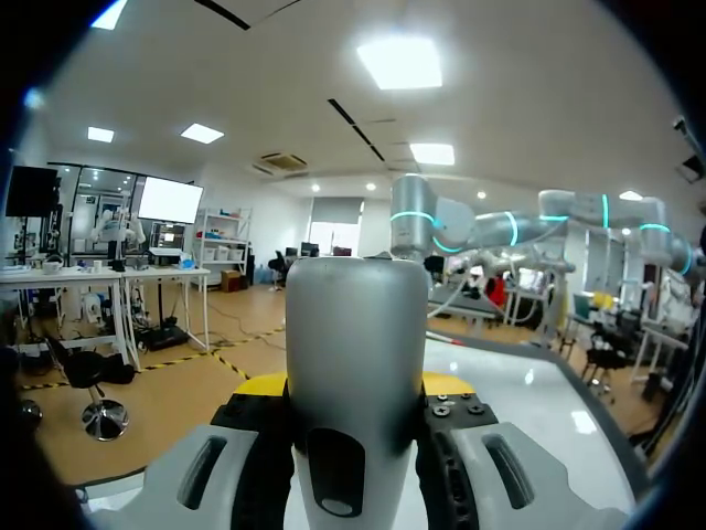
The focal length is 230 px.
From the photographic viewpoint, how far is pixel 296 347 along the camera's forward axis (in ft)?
0.250

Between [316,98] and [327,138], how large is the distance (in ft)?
3.197

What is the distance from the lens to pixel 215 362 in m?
1.585

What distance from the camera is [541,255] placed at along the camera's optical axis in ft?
4.618

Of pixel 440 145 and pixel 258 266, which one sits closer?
pixel 440 145

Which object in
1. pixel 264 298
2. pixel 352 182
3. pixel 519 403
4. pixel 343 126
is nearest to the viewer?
pixel 519 403

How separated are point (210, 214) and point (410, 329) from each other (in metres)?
4.732

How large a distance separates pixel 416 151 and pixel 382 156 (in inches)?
23.88

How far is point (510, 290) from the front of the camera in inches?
148.43

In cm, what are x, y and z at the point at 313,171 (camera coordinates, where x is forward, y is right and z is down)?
(442.0, -91.7, -208.4)

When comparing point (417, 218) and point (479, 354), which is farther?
point (479, 354)

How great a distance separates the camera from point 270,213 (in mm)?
5229

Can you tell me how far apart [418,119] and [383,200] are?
2.986 meters

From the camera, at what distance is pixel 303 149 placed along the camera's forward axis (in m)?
3.373

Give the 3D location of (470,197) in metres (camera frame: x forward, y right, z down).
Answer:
(4.316, 2.342, -1.596)

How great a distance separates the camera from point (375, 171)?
408.0 cm

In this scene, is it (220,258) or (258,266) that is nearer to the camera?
(220,258)

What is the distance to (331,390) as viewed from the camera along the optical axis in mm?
69

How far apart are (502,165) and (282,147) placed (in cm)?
344.8

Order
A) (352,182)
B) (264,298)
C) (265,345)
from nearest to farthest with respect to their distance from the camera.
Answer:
1. (265,345)
2. (264,298)
3. (352,182)

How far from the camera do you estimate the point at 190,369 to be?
4.458 ft

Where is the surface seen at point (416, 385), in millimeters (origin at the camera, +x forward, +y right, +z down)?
(77, 21, 41)

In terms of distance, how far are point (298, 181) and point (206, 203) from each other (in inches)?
82.14
